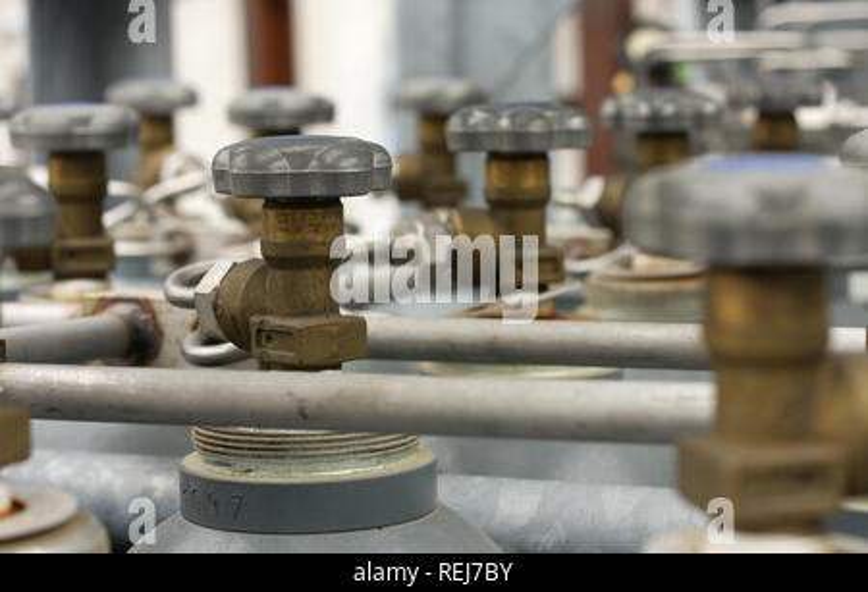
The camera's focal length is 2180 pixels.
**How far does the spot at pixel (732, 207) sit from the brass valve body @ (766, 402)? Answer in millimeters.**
60mm.

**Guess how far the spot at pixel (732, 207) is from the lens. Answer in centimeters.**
55.0cm.

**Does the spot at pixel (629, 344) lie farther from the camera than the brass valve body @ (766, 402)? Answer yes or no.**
Yes.

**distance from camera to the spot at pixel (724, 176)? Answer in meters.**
0.557m.

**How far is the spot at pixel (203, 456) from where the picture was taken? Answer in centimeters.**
80.8cm.

